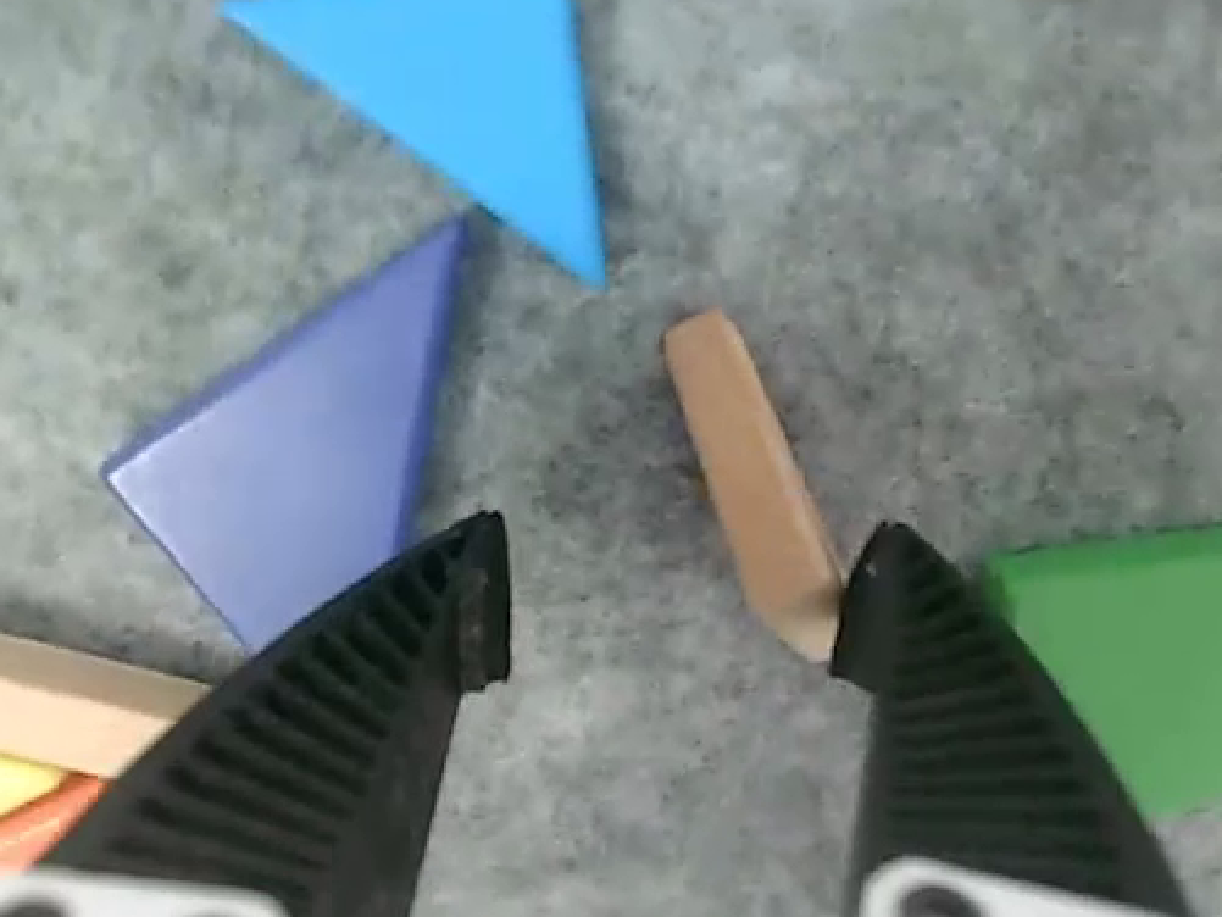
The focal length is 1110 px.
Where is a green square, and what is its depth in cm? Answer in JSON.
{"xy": [1145, 657], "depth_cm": 13.5}
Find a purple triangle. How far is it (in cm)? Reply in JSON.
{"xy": [301, 452], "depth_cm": 12.0}
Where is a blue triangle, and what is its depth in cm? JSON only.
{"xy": [457, 69], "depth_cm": 11.3}
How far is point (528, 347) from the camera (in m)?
0.130
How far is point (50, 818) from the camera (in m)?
0.131
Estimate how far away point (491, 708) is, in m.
0.141
